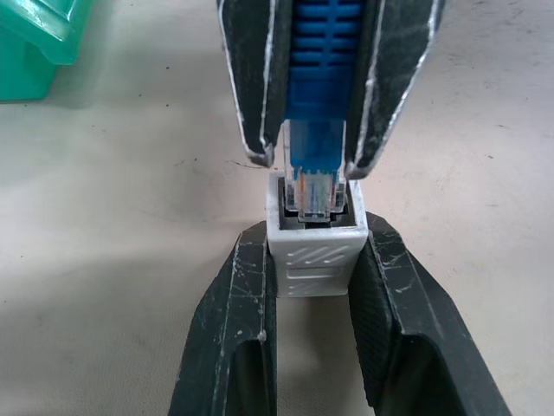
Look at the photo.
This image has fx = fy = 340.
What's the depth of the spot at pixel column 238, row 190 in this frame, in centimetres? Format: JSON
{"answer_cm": 11.5}
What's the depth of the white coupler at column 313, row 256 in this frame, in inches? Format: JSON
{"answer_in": 3.0}
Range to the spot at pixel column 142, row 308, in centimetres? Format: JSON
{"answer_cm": 9.6}
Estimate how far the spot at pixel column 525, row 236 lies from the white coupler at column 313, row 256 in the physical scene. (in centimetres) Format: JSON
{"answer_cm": 7.4}
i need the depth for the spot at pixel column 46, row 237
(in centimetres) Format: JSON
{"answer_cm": 10.8}
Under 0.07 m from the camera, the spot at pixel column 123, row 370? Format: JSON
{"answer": false}
